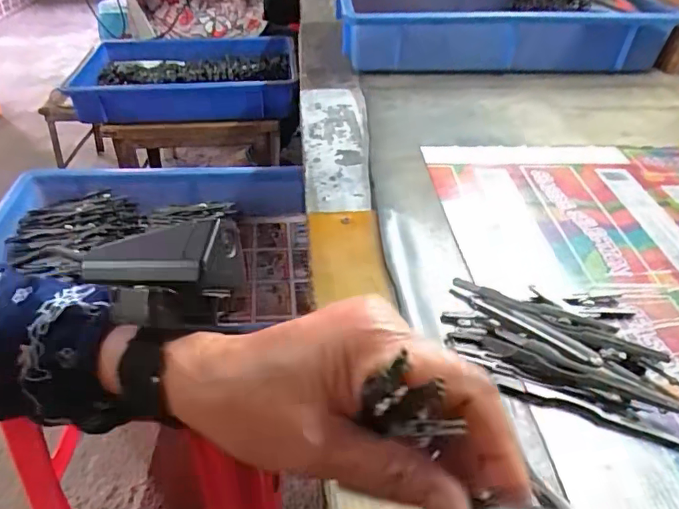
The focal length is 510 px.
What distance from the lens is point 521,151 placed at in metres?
0.533

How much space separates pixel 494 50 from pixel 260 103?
42.9 cm

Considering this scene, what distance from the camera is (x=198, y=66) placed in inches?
42.34

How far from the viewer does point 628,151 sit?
55.0 cm

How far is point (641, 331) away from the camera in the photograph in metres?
0.358

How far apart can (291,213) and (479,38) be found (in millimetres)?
328

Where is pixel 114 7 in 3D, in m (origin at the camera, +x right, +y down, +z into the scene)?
(-0.882, -0.967, 1.911)

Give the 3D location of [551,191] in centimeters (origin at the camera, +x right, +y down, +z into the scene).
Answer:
(19.1, -5.8, 48.7)

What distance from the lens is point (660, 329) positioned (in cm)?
36.1

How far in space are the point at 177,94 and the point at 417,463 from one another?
2.822 ft

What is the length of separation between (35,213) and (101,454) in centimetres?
58.9

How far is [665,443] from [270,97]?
31.53 inches

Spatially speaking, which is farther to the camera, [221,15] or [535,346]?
[221,15]

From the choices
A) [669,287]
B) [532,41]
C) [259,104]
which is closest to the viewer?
[669,287]

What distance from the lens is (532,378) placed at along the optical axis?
1.035 feet

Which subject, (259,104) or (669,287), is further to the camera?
(259,104)

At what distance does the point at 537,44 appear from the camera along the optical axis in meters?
0.667

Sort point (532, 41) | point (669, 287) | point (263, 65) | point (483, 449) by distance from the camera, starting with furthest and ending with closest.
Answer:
point (263, 65) > point (532, 41) > point (669, 287) > point (483, 449)

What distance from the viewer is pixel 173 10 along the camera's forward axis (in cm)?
118.5

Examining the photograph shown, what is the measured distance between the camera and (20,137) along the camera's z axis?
6.370 ft

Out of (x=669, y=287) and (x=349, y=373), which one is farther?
(x=669, y=287)

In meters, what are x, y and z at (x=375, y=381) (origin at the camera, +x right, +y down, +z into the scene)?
(0.011, 0.041, 0.169)

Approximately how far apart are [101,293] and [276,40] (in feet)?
3.170
